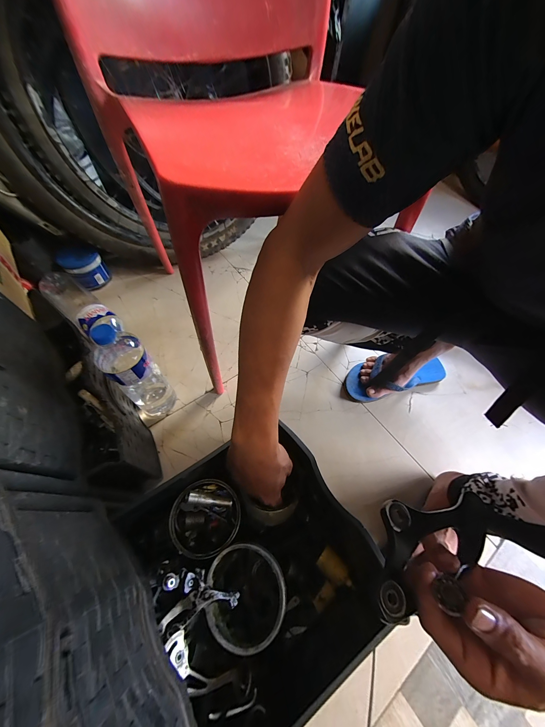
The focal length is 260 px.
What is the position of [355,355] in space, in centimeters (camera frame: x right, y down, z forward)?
(22.5, -2.2, 69.5)

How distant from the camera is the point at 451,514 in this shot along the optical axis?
263 millimetres

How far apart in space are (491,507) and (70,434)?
58.3 cm

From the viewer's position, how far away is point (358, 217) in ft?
0.73

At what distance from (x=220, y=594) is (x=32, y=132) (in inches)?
36.92

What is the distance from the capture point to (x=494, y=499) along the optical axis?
369mm

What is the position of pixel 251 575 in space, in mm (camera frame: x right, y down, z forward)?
(-29, 297, 358)

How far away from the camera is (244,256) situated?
891 millimetres

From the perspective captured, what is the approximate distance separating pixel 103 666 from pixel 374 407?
1.928 feet

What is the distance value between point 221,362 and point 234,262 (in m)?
0.40

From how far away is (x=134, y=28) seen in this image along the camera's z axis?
377mm

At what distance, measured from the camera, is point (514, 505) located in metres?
0.33

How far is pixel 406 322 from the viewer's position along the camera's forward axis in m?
0.41

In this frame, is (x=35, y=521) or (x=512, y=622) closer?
(x=512, y=622)

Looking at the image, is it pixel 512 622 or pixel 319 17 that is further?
pixel 319 17

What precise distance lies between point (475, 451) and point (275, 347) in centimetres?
58.8

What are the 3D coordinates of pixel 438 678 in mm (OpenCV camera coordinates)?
(260, 494, 401)

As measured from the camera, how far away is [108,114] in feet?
1.48

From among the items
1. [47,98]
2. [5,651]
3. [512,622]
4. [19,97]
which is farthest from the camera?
[47,98]

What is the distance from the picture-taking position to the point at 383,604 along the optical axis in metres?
0.21

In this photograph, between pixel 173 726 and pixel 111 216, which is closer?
pixel 173 726

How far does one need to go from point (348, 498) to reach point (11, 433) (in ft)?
1.76

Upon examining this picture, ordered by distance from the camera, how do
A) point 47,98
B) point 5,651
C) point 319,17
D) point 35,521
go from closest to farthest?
point 5,651, point 35,521, point 319,17, point 47,98
